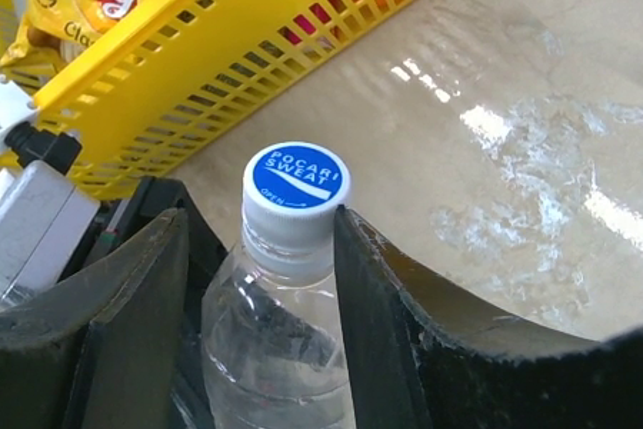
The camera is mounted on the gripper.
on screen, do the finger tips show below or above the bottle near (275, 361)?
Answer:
The finger tips appear above the bottle near (275, 361) in the photo.
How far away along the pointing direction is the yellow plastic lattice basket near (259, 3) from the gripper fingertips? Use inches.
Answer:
About 9.4 inches.
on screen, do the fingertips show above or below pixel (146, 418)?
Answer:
The fingertips appear above pixel (146, 418) in the camera image.
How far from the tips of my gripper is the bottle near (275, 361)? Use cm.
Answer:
Estimated at 6.0 centimetres.
